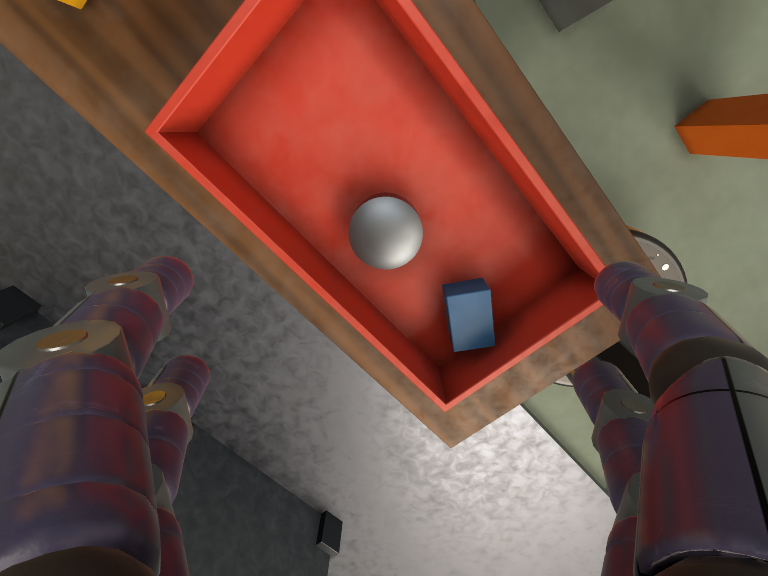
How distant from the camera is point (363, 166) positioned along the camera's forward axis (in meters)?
0.479

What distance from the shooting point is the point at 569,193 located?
0.523 meters

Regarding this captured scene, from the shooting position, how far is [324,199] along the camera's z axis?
49.6 centimetres

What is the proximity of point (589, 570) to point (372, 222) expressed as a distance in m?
2.600

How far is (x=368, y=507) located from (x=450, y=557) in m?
0.595

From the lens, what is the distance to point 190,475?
153.6 cm

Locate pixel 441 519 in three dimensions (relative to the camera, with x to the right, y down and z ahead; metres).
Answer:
(0.300, 1.208, 1.932)

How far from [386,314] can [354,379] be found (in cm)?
110.1

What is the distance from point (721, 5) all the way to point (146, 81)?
1.589 meters

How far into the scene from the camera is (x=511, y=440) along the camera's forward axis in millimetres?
1718

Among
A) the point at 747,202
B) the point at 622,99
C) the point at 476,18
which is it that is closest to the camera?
the point at 476,18

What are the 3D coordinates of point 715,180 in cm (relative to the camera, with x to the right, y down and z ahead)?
(117.9, -38.2, 131.7)

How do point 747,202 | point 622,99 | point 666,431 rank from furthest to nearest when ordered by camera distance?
point 747,202 → point 622,99 → point 666,431

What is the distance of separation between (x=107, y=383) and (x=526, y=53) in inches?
56.50

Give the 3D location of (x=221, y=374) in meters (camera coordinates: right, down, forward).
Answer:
(-0.700, 0.373, 1.595)

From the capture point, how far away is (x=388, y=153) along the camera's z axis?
473mm

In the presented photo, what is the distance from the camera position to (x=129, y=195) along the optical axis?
1.304 meters

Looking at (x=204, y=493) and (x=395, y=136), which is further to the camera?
(x=204, y=493)

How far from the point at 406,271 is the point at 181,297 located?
41.4 centimetres

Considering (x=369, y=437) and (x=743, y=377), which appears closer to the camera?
(x=743, y=377)

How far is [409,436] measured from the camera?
1.716 metres

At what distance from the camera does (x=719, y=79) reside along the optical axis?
1.196 meters

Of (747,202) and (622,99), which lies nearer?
(622,99)
